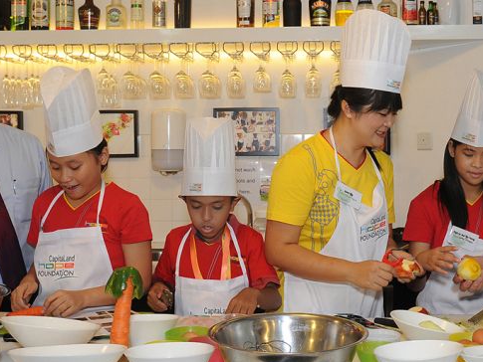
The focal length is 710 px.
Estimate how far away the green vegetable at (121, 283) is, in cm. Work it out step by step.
Endpoints: (105, 289), (144, 289)
Physical size ~ 9.9 cm
Size in the image = 144 - 105 = 39 px
Depth = focal length * physical size / size in the image = 710 * 9.9 / 39 = 180.2 cm
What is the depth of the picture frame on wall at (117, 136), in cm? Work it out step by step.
Endpoints: (119, 109), (119, 158)
Physical size ~ 29.8 cm
Size in the image = 158 - 109 = 49 px
Depth = focal length * physical size / size in the image = 710 * 29.8 / 49 = 431.8 cm
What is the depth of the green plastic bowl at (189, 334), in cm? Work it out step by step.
Endpoints: (165, 334), (208, 332)
Physical size ~ 11.4 cm
Size in the image = sqrt((208 - 165)**2 + (334 - 332)**2) = 43 px
Depth = focal length * physical size / size in the image = 710 * 11.4 / 43 = 188.2 cm
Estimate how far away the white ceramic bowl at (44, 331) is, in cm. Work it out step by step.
Endpoints: (2, 326), (99, 326)
Physical size ~ 24.5 cm
Size in the image = 99 - 2 = 97 px
Depth = focal length * physical size / size in the image = 710 * 24.5 / 97 = 179.3 cm
